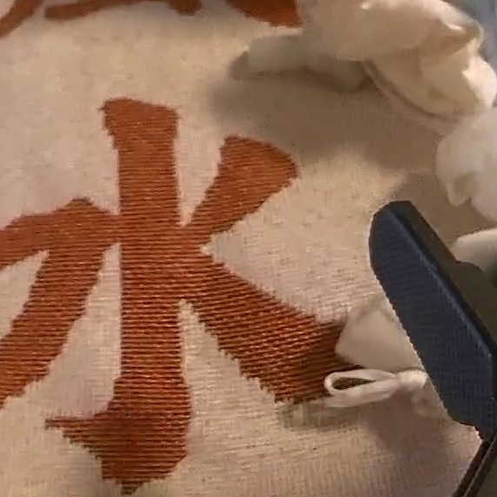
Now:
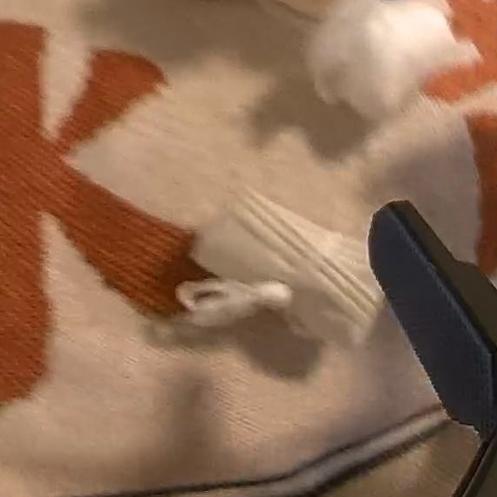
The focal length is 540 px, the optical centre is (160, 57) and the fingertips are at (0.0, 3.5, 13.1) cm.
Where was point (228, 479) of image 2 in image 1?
out of view
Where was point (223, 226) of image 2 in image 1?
[362, 318]
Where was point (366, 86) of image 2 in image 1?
[495, 193]
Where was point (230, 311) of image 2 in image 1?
[369, 396]
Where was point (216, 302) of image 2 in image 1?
[357, 388]
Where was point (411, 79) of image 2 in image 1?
out of view
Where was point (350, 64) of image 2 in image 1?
[483, 173]
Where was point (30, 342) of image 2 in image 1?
[166, 424]
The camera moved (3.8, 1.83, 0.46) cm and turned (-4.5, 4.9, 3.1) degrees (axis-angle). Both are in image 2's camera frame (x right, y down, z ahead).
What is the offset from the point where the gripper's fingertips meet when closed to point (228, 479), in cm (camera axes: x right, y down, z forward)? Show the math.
In image 1: out of view, so can't triangulate
Estimated depth ≈ 12.4 cm
Right of the camera ≈ 2.0 cm
Down from the camera ≈ 12.6 cm
From the fingertips = (right, down, depth) - fingertips = (2.0, 12.6, 12.4) - (0.0, 3.5, 13.1) = (2.0, 9.1, -0.7) cm
Between the fingers? no
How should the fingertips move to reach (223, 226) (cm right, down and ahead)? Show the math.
In image 1: (362, 318)
Lens distortion: too large to triangulate
Estimated depth ≈ 15.0 cm
Right of the camera ≈ 1.8 cm
Down from the camera ≈ 4.9 cm
From the fingertips = (right, down, depth) - fingertips = (1.8, 4.9, 15.0) - (0.0, 3.5, 13.1) = (1.8, 1.4, 1.9) cm
Between the fingers? no
